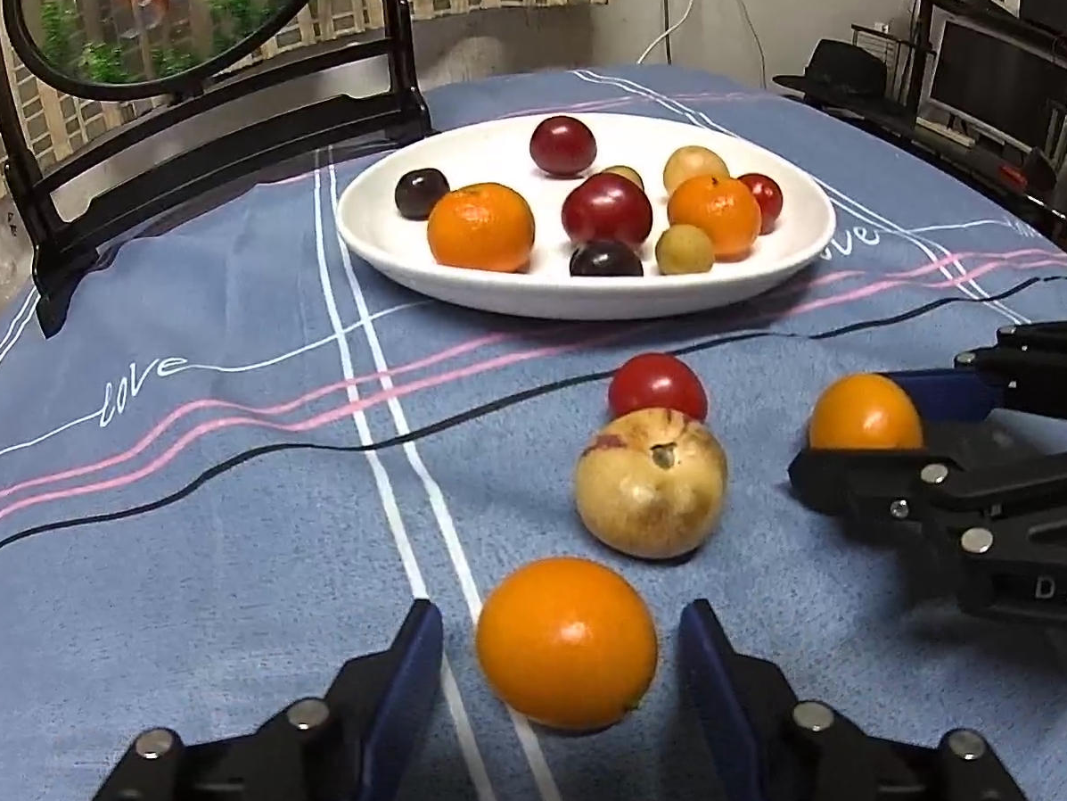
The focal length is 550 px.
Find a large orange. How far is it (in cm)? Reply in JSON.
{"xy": [566, 641], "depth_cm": 10.0}
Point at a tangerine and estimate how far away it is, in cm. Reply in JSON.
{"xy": [709, 202], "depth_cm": 21.8}
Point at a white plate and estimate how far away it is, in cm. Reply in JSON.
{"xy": [492, 150], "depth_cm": 31.8}
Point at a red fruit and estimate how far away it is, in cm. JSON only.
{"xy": [605, 206], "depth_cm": 21.2}
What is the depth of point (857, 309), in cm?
21.6
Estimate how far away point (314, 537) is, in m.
0.151
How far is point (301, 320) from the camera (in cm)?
22.7
